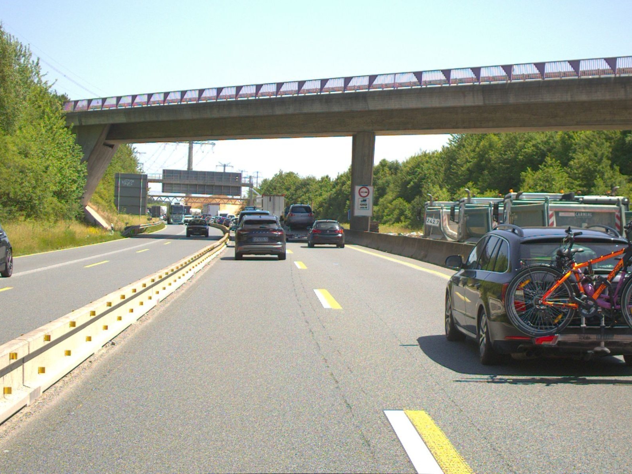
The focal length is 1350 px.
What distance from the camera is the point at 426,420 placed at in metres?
10.2

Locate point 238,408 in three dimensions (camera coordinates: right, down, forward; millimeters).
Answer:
(-618, 1355, 10761)

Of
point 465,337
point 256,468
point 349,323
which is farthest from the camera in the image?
point 349,323

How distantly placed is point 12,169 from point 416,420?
5567cm

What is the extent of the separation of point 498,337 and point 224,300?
11024mm

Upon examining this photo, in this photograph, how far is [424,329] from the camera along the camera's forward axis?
1840 centimetres

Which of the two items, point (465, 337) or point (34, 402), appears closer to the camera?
point (34, 402)

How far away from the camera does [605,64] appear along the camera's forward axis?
228ft

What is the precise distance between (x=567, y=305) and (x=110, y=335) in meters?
5.79

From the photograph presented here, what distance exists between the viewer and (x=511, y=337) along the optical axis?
43.1 ft

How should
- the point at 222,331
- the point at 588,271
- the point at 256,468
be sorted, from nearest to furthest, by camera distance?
the point at 256,468 → the point at 588,271 → the point at 222,331

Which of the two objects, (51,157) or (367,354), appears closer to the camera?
(367,354)

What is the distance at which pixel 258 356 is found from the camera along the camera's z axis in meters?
14.7

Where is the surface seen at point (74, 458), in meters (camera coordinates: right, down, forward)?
(-1.51, 1.38, 8.49)

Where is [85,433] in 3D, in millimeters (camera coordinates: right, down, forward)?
(-1618, 1370, 9508)

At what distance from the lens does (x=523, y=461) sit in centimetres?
844

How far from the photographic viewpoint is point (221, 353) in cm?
1501

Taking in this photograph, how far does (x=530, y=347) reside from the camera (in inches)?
491

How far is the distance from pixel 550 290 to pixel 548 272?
0.17 m

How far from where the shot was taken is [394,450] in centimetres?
887

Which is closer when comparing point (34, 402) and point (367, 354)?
point (34, 402)

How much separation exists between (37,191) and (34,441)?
62.2 m

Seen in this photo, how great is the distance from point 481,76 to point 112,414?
223 ft
